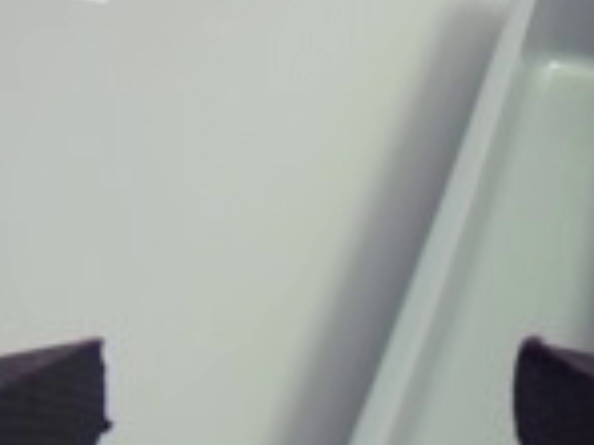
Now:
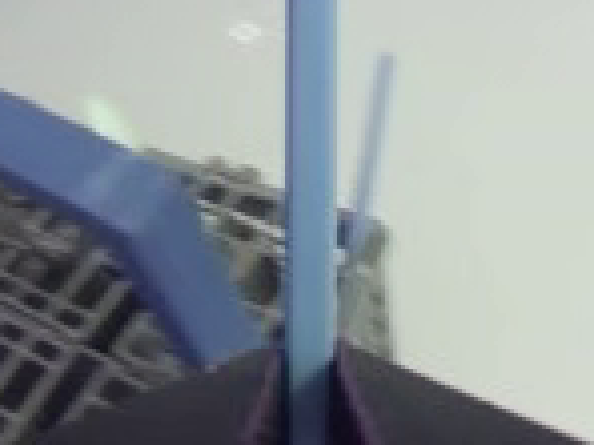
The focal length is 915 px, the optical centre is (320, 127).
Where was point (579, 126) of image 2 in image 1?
[6, 100]
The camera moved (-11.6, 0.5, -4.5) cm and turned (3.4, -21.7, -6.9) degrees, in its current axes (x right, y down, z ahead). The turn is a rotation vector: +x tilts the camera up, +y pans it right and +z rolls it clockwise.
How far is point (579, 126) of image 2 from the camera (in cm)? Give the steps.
Same point in image 1: (6, 100)
Lens distortion: too large to triangulate
Depth by eye ≈ 44.9 cm
